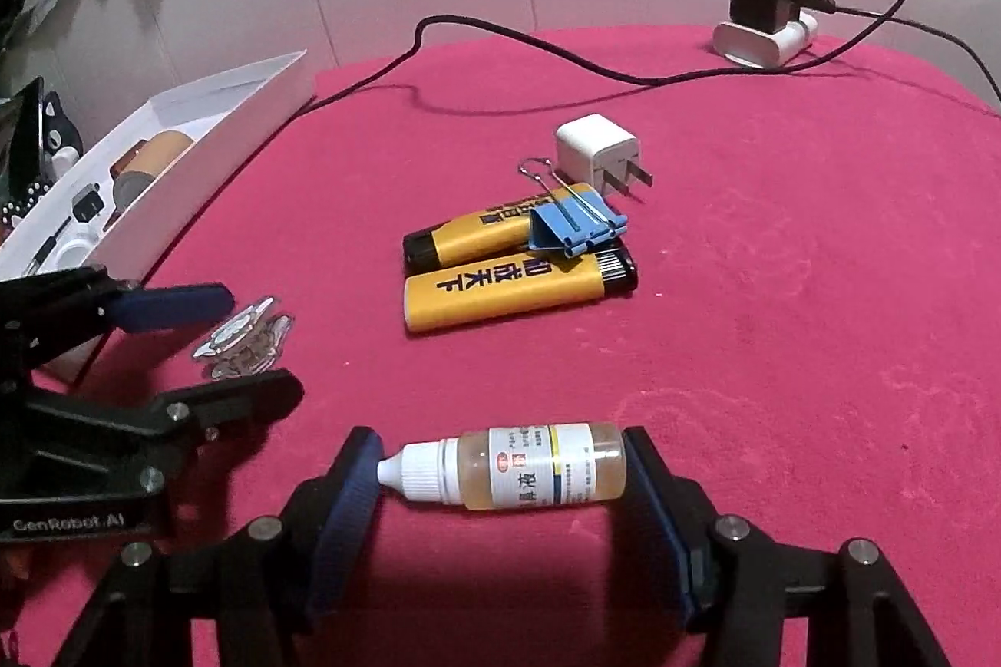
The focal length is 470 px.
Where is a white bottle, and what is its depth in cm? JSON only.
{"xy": [551, 463], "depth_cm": 10.7}
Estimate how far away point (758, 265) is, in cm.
16.0
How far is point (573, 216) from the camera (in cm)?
15.6
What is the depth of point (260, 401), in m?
0.139
